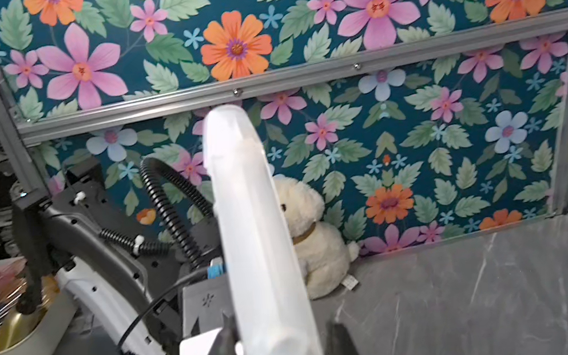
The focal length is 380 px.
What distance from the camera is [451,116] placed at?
0.746 m

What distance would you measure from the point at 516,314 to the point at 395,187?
0.276 metres

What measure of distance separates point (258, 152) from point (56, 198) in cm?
38.1

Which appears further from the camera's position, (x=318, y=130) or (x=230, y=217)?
(x=318, y=130)

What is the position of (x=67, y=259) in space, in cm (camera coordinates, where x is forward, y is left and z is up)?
(43.0, 24.0, -8.2)

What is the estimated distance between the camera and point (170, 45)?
0.603 metres

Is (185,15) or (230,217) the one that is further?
(185,15)

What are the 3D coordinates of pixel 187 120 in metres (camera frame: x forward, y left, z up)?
(0.675, 0.172, 0.097)

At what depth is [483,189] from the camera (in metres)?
0.838

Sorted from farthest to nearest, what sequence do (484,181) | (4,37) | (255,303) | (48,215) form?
(484,181) → (4,37) → (48,215) → (255,303)

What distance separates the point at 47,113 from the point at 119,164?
5.64 inches

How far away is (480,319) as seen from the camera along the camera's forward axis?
0.664 meters

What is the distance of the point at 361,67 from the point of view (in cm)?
64.4

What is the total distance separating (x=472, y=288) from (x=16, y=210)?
2.300ft

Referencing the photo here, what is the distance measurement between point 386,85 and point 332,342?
66.1 cm

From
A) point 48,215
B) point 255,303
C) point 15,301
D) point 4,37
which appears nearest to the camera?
point 255,303

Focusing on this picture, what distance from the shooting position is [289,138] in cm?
72.4

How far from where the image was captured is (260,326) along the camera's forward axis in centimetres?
8.5

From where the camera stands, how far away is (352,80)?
68.6cm

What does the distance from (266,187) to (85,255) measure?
0.358 metres

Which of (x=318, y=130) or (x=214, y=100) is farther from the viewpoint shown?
(x=318, y=130)

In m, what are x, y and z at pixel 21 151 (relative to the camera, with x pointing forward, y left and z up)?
(0.635, 0.445, 0.044)

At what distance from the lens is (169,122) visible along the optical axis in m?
0.672
